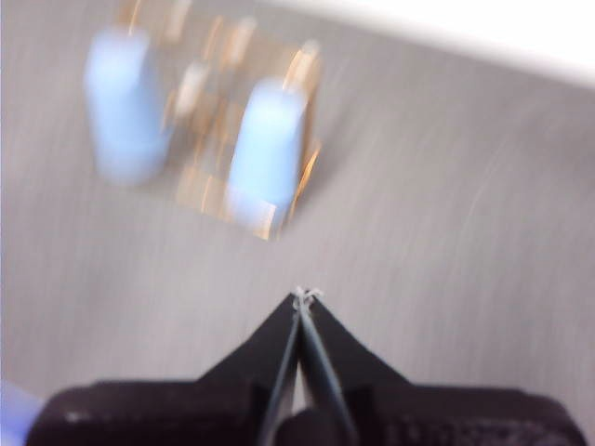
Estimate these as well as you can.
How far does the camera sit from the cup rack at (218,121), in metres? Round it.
0.63
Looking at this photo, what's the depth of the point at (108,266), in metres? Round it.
0.48
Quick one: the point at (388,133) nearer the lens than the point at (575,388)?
no
